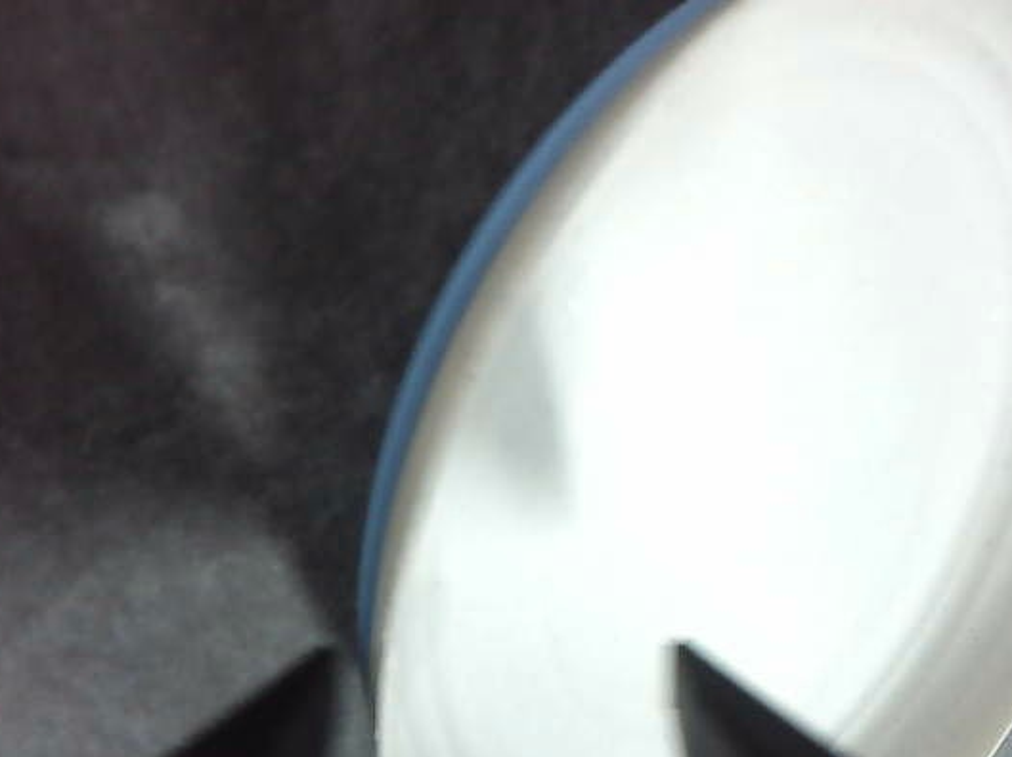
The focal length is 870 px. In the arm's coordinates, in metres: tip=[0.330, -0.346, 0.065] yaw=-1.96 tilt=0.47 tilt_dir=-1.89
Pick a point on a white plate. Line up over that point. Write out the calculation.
White plate: at (756, 402)
Going straight down, the gripper lands at: (444, 595)
Gap right in the picture ≈ 0.066 m
Gap up in the picture ≈ 0.024 m
Picture right, in the arm's axes = (cos(yaw), sin(yaw)) = (cos(-1.96), sin(-1.96)) = (-0.379, -0.925)
Picture up, in the arm's axes = (-sin(yaw), cos(yaw)) = (0.925, -0.379)
Move = gap right × picture right + gap up × picture up = 0.066 × (-0.379, -0.925) + 0.024 × (0.925, -0.379) = (-0.003, -0.070) m
Goal = tip + move = (0.330, -0.346) + (-0.003, -0.070) = (0.327, -0.416) m
Length of the move = √((-0.003)² + (-0.070)²) = 0.070 m
Lined up before moving (within 0.02 m)? 0.070 ≥ 0.02, so no
